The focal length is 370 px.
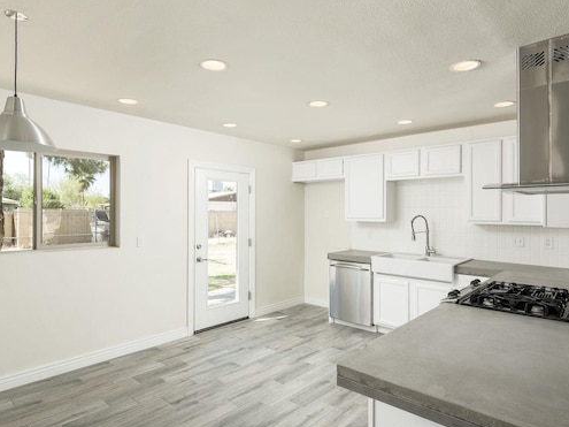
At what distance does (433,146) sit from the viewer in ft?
14.3

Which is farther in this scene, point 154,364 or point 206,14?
point 154,364

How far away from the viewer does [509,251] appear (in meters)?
4.11

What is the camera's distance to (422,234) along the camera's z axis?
187 inches

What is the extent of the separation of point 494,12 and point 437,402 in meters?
1.86

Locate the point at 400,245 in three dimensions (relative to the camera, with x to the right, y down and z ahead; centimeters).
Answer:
(153, 43, 494)

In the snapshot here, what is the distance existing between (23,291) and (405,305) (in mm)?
3828

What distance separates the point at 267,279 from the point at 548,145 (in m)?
3.90

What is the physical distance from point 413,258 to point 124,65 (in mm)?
3733

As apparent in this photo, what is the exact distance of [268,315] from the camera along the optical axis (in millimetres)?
5242

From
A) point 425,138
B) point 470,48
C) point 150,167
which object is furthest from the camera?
point 425,138

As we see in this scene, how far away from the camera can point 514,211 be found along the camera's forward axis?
382cm

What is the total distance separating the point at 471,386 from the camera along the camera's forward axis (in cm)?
116

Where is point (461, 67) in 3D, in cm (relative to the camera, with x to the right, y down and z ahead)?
(122, -100, 262)

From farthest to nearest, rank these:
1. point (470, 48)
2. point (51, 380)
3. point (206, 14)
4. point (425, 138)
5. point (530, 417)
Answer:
point (425, 138)
point (51, 380)
point (470, 48)
point (206, 14)
point (530, 417)

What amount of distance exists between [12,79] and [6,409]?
251 centimetres

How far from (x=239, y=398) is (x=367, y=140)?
12.4 feet

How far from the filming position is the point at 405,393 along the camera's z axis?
1.14 m

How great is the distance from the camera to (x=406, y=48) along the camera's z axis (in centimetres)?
232

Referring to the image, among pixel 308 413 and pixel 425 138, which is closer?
pixel 308 413

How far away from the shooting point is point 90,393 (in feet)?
9.74

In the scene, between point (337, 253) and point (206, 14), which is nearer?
point (206, 14)

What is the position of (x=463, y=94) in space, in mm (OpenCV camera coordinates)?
(1527, -1007, 3235)
